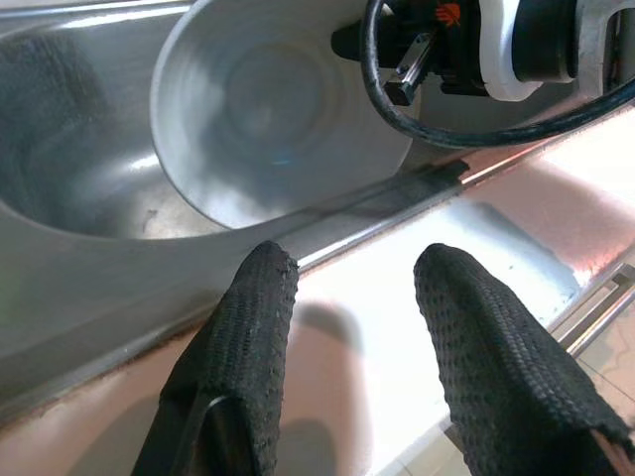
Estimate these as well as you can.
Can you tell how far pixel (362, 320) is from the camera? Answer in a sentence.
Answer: Looking through the camera, pixel (362, 320) is about 5.7 in away.
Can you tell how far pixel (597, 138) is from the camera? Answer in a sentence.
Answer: Looking through the camera, pixel (597, 138) is about 10.9 in away.
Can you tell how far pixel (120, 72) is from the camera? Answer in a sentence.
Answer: Looking through the camera, pixel (120, 72) is about 16.1 in away.
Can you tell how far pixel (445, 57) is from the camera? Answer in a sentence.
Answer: Looking through the camera, pixel (445, 57) is about 7.0 in away.
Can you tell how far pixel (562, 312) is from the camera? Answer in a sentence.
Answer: Looking through the camera, pixel (562, 312) is about 6.5 in away.
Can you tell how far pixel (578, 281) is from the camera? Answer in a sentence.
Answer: Looking through the camera, pixel (578, 281) is about 6.9 in away.
